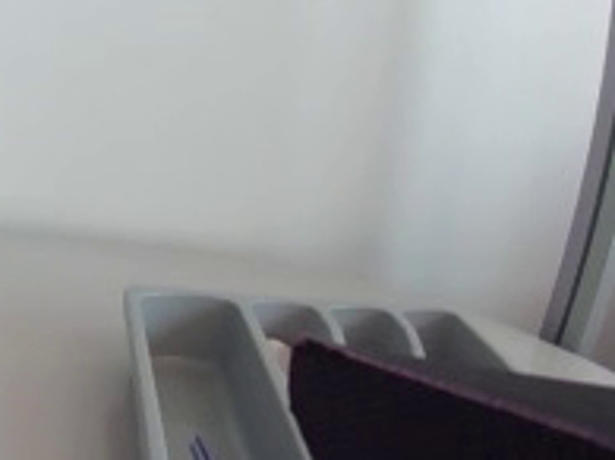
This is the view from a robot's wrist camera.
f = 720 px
How far back from the lens is pixel (130, 111)? In millimetres, please.
769 mm.

Which is nearer to us in this shot, pixel (566, 14) or pixel (89, 332)?
Pixel (89, 332).

Depth to pixel (569, 193), please. In millimetres, please.
992 mm.

Could you estimate how far pixel (370, 329) is from the camera? In millimetres, please.
572 mm.

More than 500 mm between the camera and pixel (540, 127)? Answer yes or no.
Yes.

how far apart pixel (540, 127) and pixel (279, 58)
In millimetres, please.
387 mm.

camera to pixel (279, 58) distance pls
In millimetres, please.
804 mm.

